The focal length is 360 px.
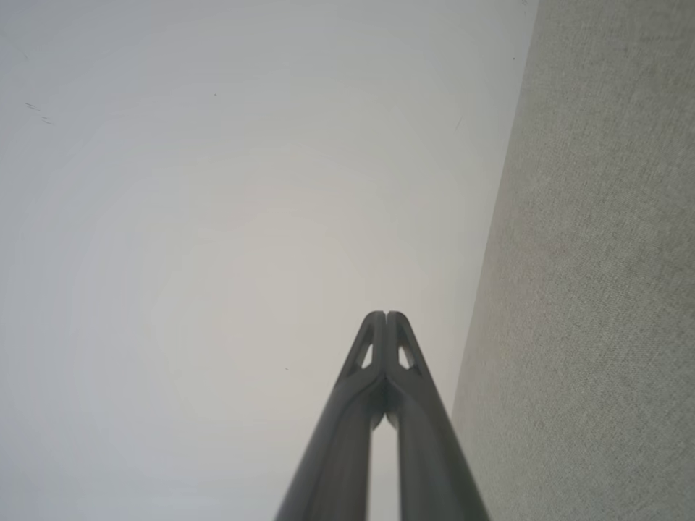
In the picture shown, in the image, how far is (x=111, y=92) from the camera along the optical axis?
47.2 centimetres

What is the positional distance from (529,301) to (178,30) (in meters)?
0.503

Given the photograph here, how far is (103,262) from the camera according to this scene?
0.561 m

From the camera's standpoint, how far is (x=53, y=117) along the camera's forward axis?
481mm

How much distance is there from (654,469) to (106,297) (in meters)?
0.676

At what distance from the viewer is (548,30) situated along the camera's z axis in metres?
0.250

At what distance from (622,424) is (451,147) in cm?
41.0

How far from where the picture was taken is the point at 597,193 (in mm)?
186

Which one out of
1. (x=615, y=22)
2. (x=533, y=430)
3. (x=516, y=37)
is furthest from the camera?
(x=516, y=37)

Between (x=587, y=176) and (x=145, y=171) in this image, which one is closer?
(x=587, y=176)

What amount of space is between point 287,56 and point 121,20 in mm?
201

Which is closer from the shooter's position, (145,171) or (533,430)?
(533,430)

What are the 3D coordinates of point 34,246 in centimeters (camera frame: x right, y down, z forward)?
(-45.8, -2.1, 54.9)

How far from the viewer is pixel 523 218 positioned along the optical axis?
0.286 m

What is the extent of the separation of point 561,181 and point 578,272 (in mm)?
65

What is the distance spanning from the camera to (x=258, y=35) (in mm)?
447

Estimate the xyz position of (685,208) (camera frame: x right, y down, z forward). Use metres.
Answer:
(0.137, -0.021, 0.130)

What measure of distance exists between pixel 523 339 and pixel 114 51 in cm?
56.7

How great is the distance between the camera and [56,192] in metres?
0.520

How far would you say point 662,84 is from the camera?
140 millimetres

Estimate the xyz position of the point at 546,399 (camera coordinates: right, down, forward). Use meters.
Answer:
(0.140, 0.099, 0.239)

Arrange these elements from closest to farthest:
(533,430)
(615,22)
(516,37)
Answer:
1. (615,22)
2. (533,430)
3. (516,37)
